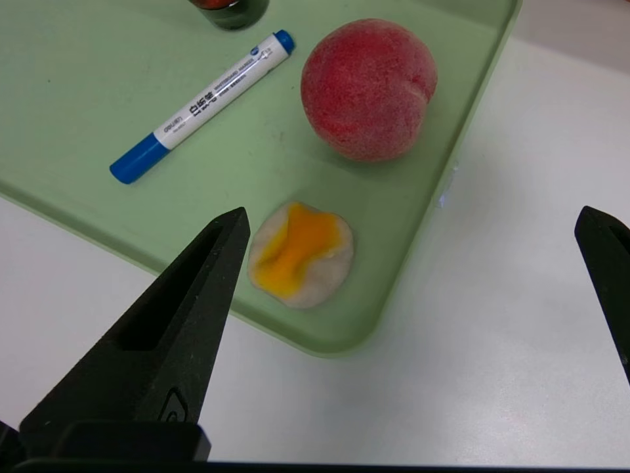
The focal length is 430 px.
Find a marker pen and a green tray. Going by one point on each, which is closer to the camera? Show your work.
Marker pen: at (273, 50), depth ≈ 26.6 cm
Green tray: at (77, 71), depth ≈ 30.2 cm
Compare the depths: 26.6 < 30.2
Closer to the camera: marker pen
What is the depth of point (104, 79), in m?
0.299
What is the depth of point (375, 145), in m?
0.222
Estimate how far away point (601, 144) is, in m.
0.250
